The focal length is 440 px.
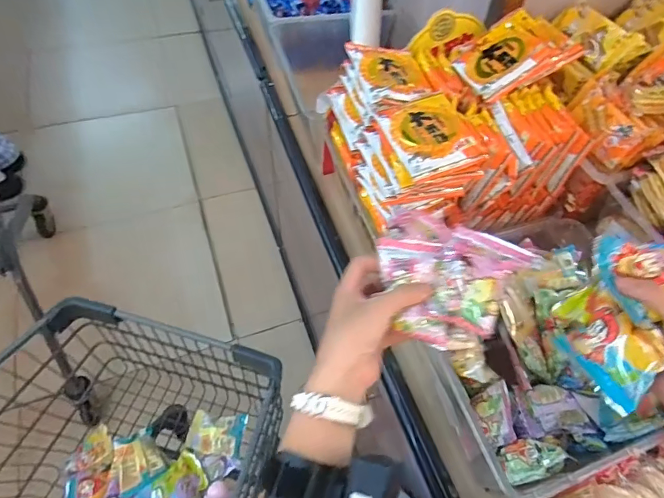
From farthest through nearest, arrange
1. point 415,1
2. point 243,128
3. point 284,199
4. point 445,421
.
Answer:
1. point 243,128
2. point 284,199
3. point 415,1
4. point 445,421

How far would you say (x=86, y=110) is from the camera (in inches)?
80.62

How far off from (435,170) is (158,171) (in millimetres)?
1562

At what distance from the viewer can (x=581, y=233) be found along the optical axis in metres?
0.637

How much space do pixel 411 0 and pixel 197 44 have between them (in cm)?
165.2

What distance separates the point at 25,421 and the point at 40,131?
162.9 cm

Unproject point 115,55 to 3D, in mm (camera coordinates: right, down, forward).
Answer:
(-1064, -954, 2268)

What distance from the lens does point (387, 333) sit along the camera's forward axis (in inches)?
14.57

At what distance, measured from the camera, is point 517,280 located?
2.072ft

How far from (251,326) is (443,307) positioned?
1173 millimetres

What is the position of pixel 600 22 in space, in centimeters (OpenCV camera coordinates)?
(40.2, -33.8, 63.3)

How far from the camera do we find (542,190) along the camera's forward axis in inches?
24.97

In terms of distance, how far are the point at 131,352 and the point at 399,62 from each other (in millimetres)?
668

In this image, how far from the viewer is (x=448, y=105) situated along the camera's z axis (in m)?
0.566

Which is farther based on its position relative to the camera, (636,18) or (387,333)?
(636,18)

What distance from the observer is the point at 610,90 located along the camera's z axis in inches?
23.41

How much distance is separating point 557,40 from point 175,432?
911 mm

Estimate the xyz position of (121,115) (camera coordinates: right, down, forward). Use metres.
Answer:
(-0.919, -0.587, 2.020)

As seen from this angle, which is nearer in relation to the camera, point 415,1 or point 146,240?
point 415,1

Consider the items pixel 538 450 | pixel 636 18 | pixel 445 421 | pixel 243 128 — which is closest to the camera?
pixel 538 450

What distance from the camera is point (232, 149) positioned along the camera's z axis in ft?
6.225

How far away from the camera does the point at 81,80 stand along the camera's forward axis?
2.169 m

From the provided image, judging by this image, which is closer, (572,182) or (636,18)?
(572,182)
